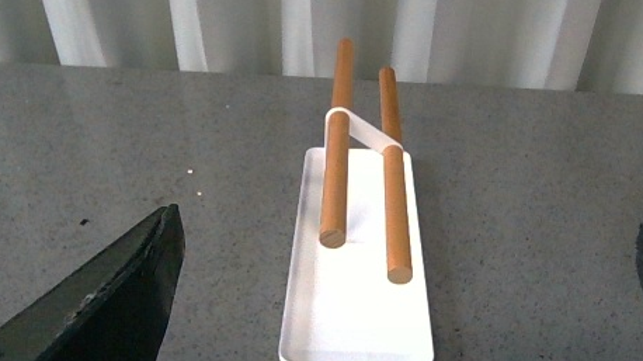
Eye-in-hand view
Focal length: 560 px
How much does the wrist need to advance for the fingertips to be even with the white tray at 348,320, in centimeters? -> 20.1
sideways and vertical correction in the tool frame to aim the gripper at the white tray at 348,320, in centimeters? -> left by 1.2 / down by 26.8
